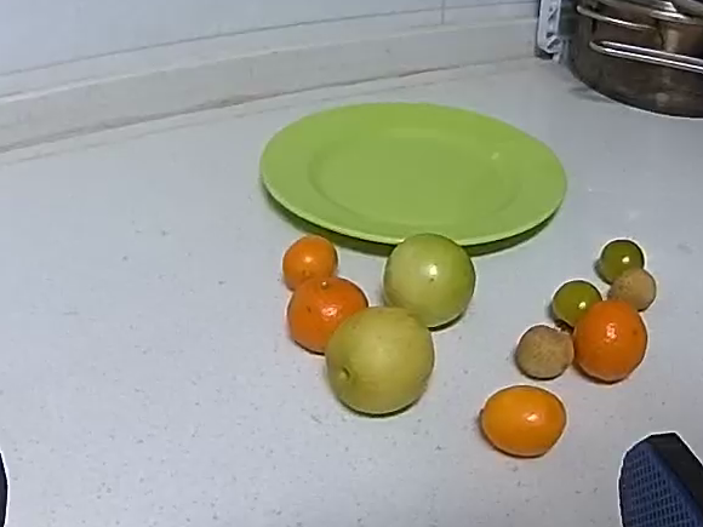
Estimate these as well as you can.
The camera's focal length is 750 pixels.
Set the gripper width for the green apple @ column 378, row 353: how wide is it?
around 2 in
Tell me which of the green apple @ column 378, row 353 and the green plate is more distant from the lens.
the green plate
